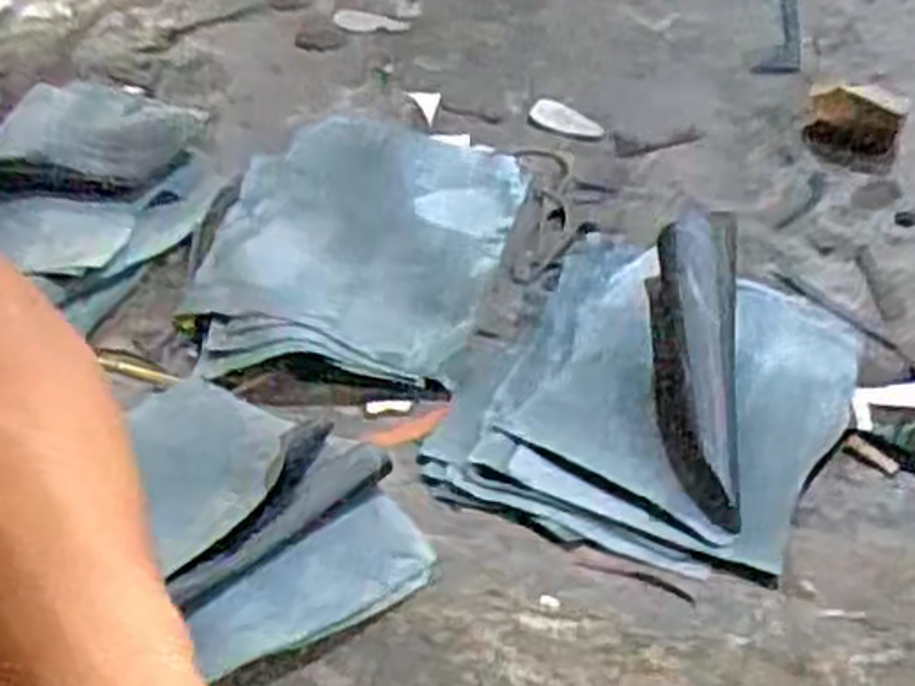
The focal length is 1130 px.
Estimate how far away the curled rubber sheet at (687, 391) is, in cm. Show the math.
Edges: (711, 211), (716, 525)
Real span ≈ 22.2 cm
Span in the image = √((716 − 711)² + (525 − 211)²) = 314 px
Depth = focal length × real span ÷ span in the image = 1130 × 22.2 ÷ 314 = 79.9 cm
